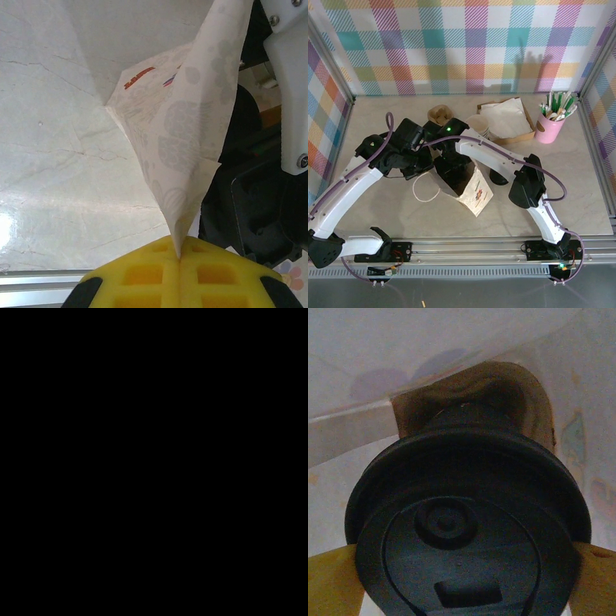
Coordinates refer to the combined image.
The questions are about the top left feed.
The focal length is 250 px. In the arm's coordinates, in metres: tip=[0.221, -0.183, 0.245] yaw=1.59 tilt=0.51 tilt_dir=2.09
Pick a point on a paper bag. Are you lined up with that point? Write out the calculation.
Paper bag: pixel (181, 128)
Spot straight below the gripper: (91, 148)
Offset right in the image: about 0.001 m
Offset up in the image: about 0.044 m
Image right, in the arm's axes = (cos(yaw), sin(yaw)) = (cos(1.59), sin(1.59)) = (-0.019, 1.000)
Image up, in the arm's axes = (-sin(yaw), cos(yaw)) = (-1.000, -0.019)
Move = offset right * image right + offset up * image up = 0.001 * (-0.019, 1.000) + 0.044 * (-1.000, -0.019) = (-0.044, 0.000) m
Goal = tip + move = (0.221, -0.183) + (-0.044, 0.000) = (0.177, -0.183) m
Distance to move = sqrt((-0.044)^2 + 0.000^2) = 0.044 m
Lined up (within 0.02 m)? 0.044 >= 0.02, so no
